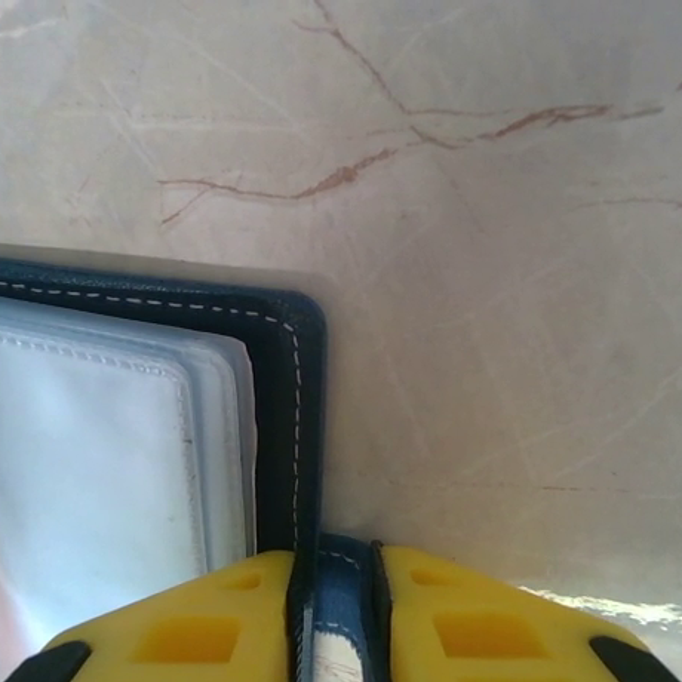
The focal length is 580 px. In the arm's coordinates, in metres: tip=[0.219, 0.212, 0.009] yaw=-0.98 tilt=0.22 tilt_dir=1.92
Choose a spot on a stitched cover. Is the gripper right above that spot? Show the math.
Stitched cover: pixel (291, 386)
Where the gripper would land: (336, 575)
Offset right in the image: about -0.005 m
Offset up in the image: about 0.034 m
Image right, in the arm's axes = (cos(yaw), sin(yaw)) = (cos(-0.98), sin(-0.98)) = (0.557, -0.830)
Image up, in the arm's axes = (-sin(yaw), cos(yaw)) = (0.830, 0.557)
Move = offset right * image right + offset up * image up = -0.005 * (0.557, -0.830) + 0.034 * (0.830, 0.557) = (0.025, 0.023) m
Goal = tip + move = (0.219, 0.212) + (0.025, 0.023) = (0.244, 0.235) m
Length of the move = sqrt(0.025^2 + 0.023^2) = 0.034 m
Lined up (within 0.02 m)? 0.034 >= 0.02, so no
